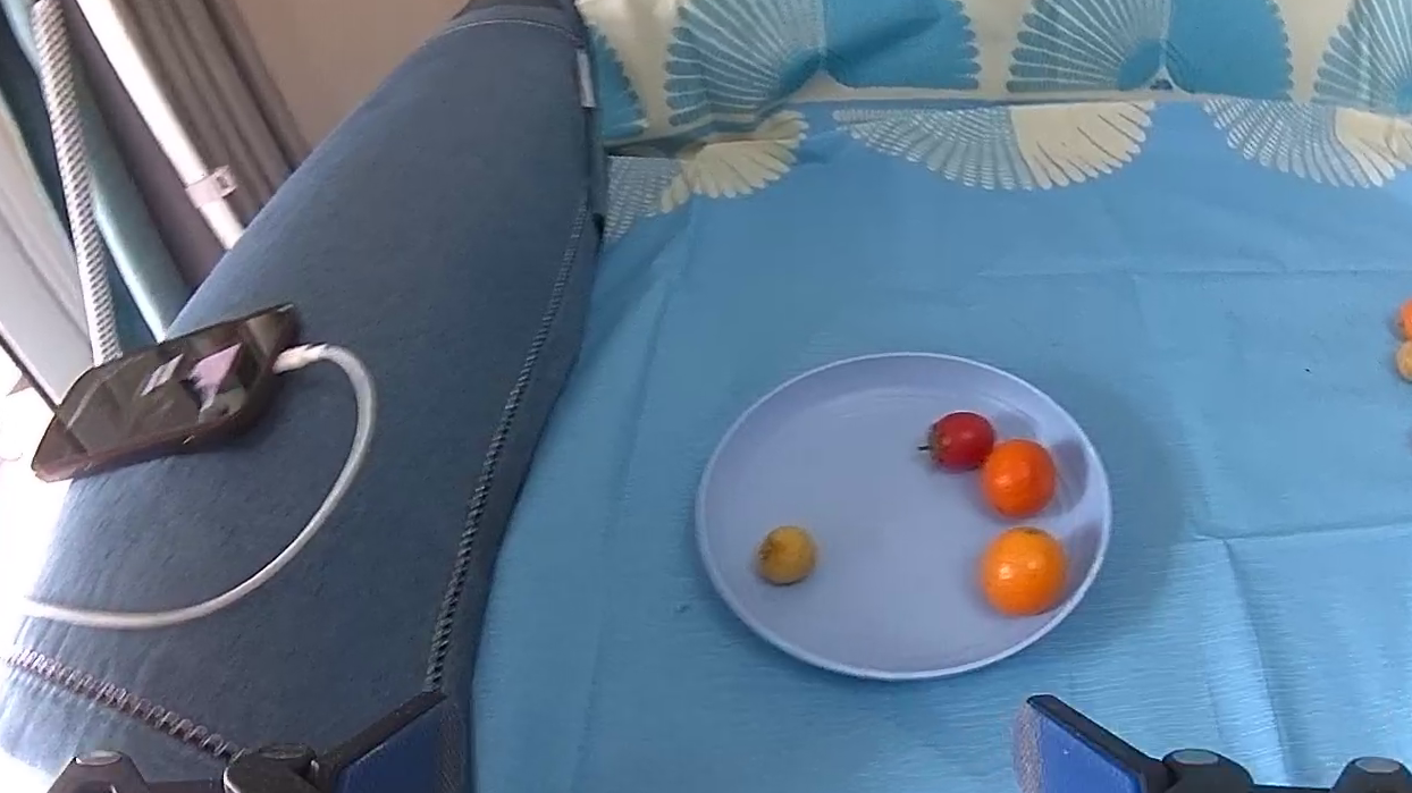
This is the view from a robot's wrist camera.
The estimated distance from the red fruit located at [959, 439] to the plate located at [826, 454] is 7.0 cm.
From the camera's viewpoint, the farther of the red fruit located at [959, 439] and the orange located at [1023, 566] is the red fruit.
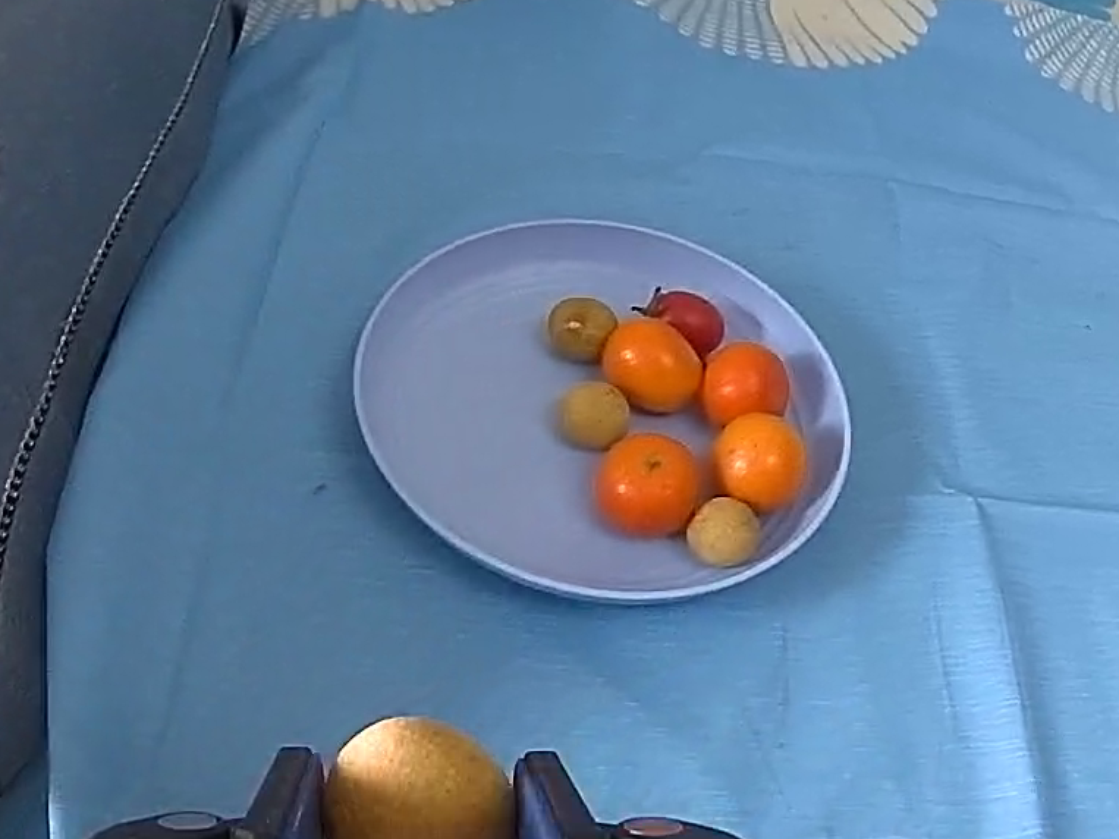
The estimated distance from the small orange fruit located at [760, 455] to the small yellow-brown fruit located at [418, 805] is 29.4 cm.
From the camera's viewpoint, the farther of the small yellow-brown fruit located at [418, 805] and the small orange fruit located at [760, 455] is the small orange fruit.
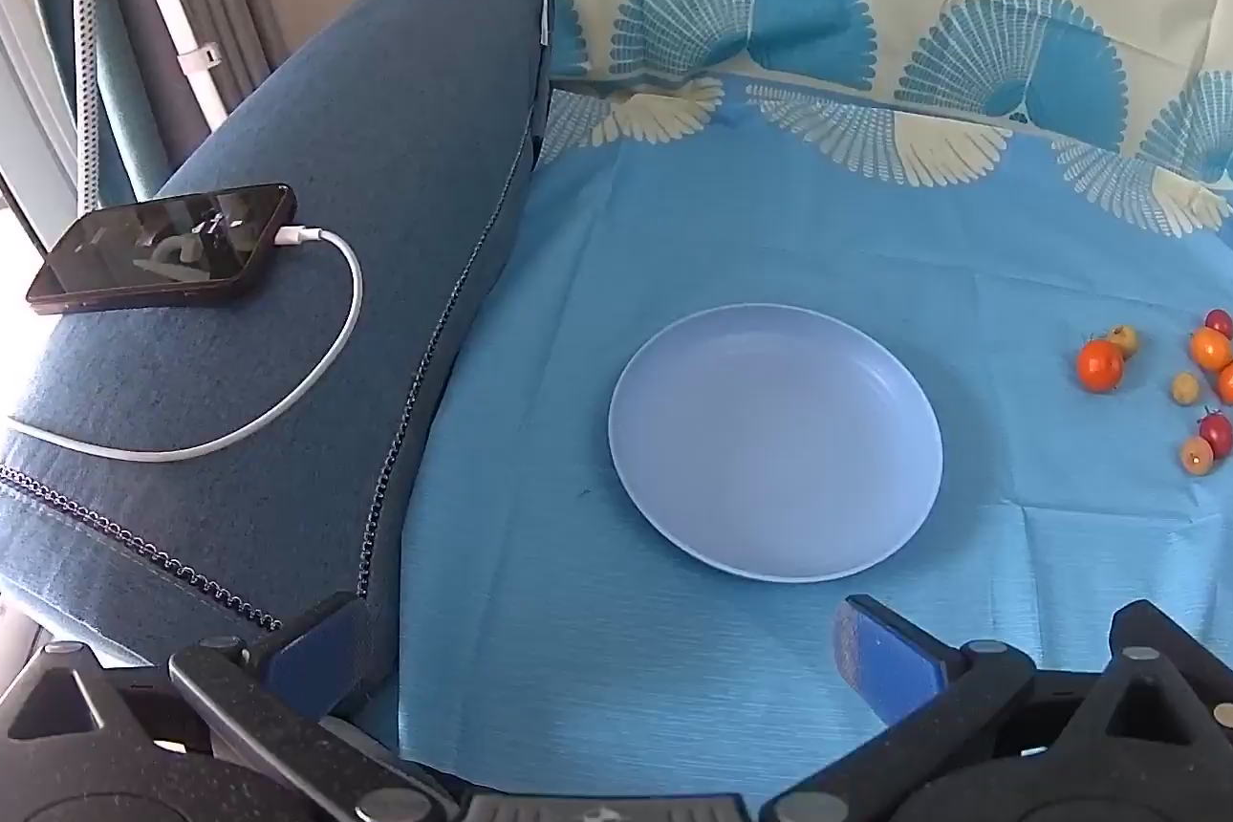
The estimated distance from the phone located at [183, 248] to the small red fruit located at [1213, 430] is 67.1 cm.
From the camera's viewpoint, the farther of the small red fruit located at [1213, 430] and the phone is the small red fruit.
